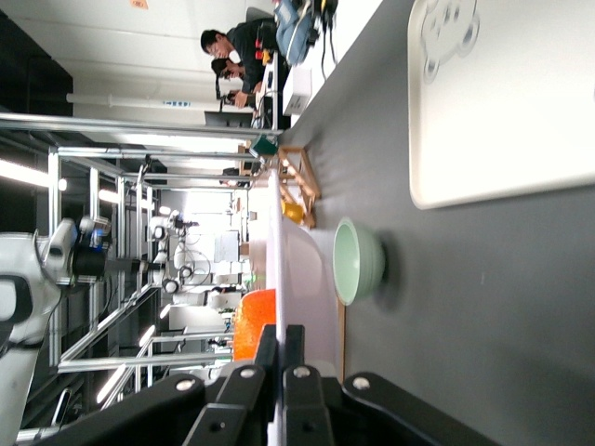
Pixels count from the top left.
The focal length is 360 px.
Range to the point at (27,374)? Tell me briefly. The point at (27,374) is at a depth of 0.766 m.
I'd like to know which is nearer the camera: the point at (112,427) or the point at (432,124). Answer in a sentence. Checking the point at (112,427) against the point at (432,124), the one with less depth is the point at (112,427).
From where this photo was taken, how far away is the point at (153,130)? Answer in a sentence. Measured from the camera, the point at (153,130) is 1.397 m away.
The point at (137,125) — depth? Answer in a sentence. From the lens, the point at (137,125) is about 1.376 m away.
How far from the point at (27,374) is the point at (298,230)? Answer in a sentence. Taking depth into account, the point at (298,230) and the point at (27,374) are 0.874 m apart.
